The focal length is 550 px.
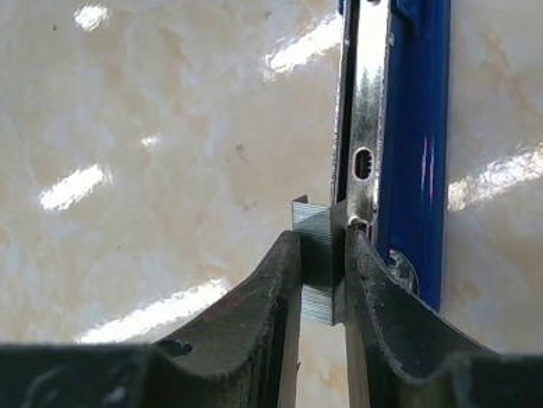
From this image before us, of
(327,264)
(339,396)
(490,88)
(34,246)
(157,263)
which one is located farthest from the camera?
(34,246)

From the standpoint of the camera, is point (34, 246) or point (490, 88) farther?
point (34, 246)

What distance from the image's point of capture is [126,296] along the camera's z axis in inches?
10.18

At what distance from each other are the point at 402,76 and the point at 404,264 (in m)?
0.06

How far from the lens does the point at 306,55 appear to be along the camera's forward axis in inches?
8.01

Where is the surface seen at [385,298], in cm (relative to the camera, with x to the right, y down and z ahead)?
(2.0, 1.7, 9.7)

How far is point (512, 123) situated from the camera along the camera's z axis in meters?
0.16

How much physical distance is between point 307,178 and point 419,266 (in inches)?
2.22

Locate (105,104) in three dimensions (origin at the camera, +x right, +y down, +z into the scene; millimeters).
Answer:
(-77, -47, 265)

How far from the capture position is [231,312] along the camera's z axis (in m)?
0.09

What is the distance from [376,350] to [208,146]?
16.7cm

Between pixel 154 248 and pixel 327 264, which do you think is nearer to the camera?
pixel 327 264

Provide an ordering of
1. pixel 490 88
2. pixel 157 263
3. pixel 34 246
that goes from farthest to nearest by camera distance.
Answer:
1. pixel 34 246
2. pixel 157 263
3. pixel 490 88

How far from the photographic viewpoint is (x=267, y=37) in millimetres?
213

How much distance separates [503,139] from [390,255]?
51 mm

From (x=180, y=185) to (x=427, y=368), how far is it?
0.18m

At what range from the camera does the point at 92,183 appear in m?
0.27

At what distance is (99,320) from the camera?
26.9 cm

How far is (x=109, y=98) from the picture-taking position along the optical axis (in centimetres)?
26.3

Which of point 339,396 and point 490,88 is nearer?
point 490,88

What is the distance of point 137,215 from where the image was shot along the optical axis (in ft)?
0.83

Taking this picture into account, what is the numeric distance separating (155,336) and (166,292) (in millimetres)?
20

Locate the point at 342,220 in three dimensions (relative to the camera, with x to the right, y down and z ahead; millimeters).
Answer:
(19, 4, 145)
